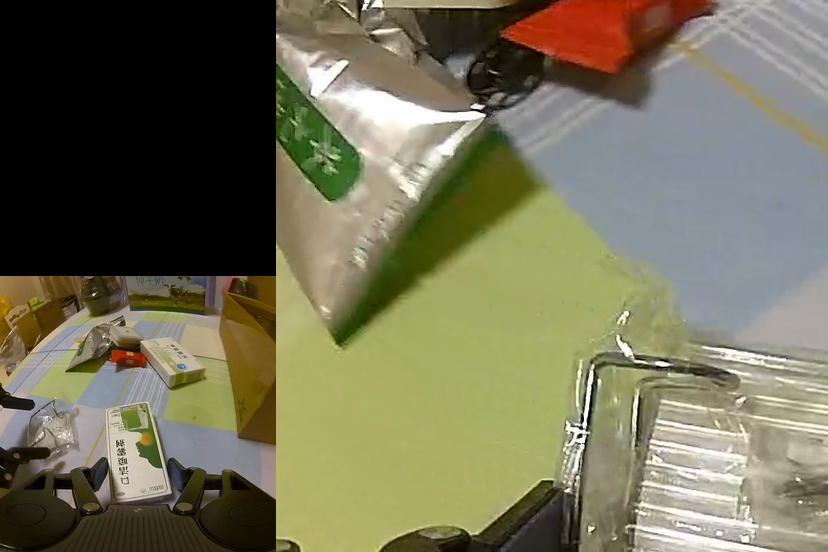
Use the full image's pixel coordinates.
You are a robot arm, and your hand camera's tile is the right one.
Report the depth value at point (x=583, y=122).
258 mm or so.
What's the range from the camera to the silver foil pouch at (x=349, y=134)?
Close to 241 mm.
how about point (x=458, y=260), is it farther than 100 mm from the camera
Yes.
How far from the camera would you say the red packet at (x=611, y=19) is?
Approximately 245 mm.
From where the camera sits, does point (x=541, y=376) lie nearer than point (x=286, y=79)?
Yes.
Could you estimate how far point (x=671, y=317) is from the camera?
Estimated at 208 mm.
